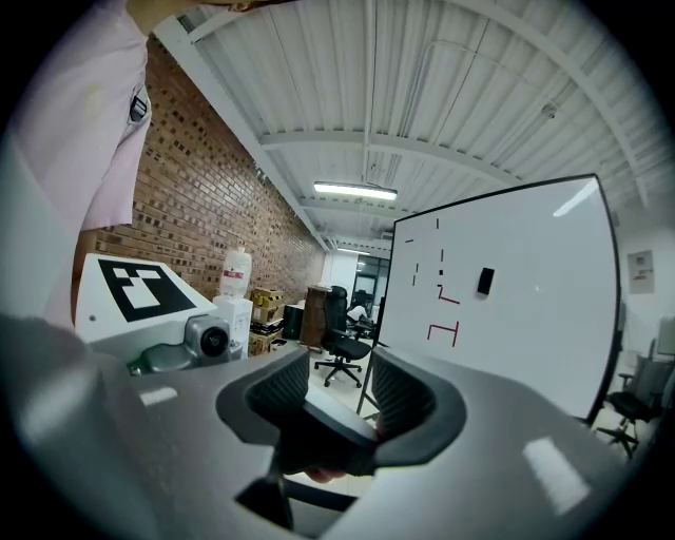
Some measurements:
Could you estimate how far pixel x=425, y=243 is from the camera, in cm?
around 88.2 cm
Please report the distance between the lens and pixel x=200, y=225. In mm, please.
around 1182 mm
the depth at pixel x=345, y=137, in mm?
around 1542 mm
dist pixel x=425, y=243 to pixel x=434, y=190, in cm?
around 211.2 cm
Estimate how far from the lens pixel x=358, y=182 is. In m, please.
around 2.560 m
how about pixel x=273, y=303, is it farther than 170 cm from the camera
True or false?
true
